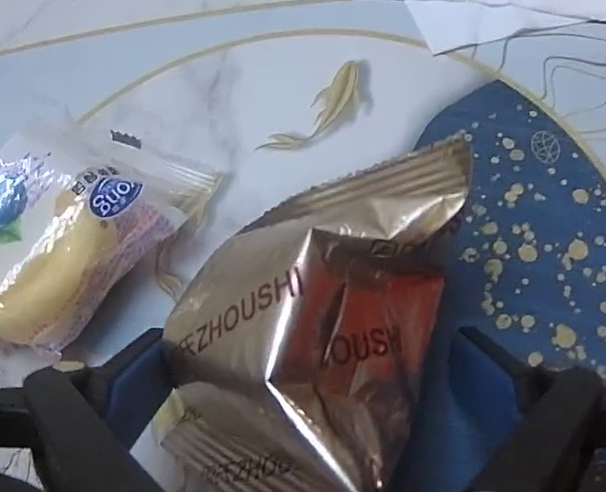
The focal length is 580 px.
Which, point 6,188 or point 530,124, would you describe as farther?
point 530,124

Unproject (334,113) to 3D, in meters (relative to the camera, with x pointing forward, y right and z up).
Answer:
(0.213, 0.011, 0.048)

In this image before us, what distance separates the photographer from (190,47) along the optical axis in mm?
244

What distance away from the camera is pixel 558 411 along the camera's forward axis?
7.9 centimetres

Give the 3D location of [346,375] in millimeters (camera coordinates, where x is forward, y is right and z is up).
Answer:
(110, 8, -25)

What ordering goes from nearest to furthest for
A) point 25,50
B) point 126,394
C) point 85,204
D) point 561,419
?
point 561,419 < point 126,394 < point 85,204 < point 25,50

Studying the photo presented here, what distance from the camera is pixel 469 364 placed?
124 mm

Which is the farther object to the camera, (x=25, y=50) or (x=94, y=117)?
(x=25, y=50)

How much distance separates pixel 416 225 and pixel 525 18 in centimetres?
15.0

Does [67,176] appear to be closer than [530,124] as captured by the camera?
Yes

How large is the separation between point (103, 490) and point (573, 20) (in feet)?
0.768

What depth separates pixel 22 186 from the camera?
165 mm

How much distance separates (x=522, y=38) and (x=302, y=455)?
0.601 ft

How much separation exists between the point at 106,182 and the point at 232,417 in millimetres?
85

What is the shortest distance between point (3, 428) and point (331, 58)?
0.187m

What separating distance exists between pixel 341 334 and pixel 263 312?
0.015 meters

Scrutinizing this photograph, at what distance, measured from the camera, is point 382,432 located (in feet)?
0.366

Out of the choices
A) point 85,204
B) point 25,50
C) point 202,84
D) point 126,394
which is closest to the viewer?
point 126,394

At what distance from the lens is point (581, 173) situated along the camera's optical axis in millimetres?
182

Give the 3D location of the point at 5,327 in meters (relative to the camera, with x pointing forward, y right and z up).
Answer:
(0.161, -0.089, -0.026)

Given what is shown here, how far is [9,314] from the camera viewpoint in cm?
15.9

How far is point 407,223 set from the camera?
0.378 ft

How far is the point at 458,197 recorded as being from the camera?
0.114 metres
